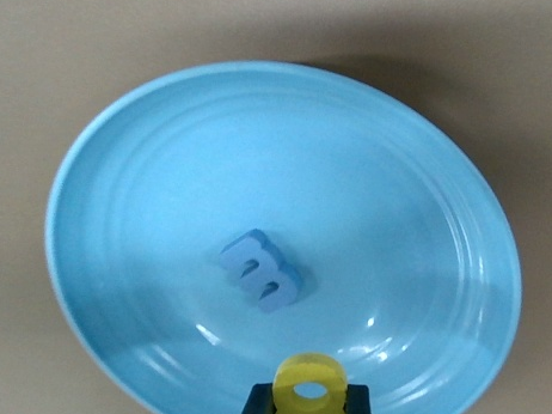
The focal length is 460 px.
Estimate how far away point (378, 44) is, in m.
0.167
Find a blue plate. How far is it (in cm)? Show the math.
Location: (430, 218)
Endpoints: (45, 247), (517, 252)
Apparent size = sqrt((517 - 45)**2 + (252 - 247)**2) = 472 px
Actual size ~ 18.8 cm
Depth = focal length * actual size / apparent size = 460 * 18.8 / 472 = 18.3 cm
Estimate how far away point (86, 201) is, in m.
0.188
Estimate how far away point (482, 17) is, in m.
0.160
